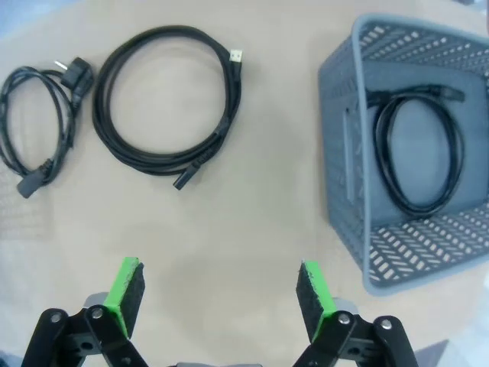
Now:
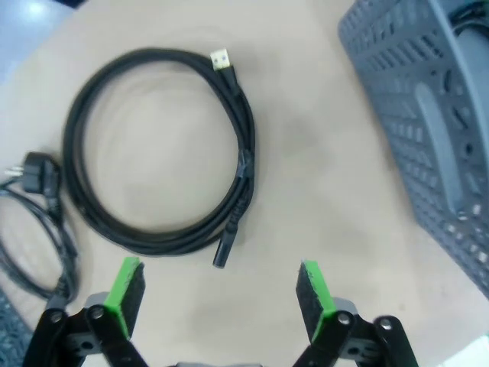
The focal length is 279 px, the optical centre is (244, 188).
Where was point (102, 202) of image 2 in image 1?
[112, 116]
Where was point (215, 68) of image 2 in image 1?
[230, 59]
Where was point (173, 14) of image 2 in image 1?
[220, 14]
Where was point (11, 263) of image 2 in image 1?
[7, 139]
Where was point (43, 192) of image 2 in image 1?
[74, 88]
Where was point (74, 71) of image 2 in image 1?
[137, 19]
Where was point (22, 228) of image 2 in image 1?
[34, 113]
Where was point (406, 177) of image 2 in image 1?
[328, 182]
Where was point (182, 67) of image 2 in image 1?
[210, 50]
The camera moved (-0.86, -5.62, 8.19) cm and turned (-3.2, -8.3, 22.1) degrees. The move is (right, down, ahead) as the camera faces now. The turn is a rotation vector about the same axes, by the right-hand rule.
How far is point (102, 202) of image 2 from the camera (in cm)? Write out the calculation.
Same point in image 1: (112, 116)
Lens distortion: too large to triangulate
Estimated depth ≈ 22.2 cm
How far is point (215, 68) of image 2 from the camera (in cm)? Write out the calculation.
Same point in image 1: (230, 59)
Lens distortion: too large to triangulate
Estimated depth ≈ 17.8 cm
